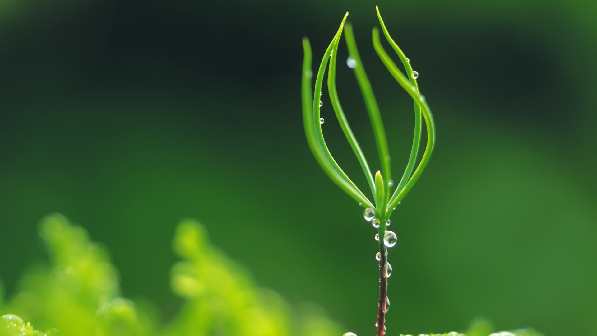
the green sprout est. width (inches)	0.5
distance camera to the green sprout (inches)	3.1
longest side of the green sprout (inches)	1.4
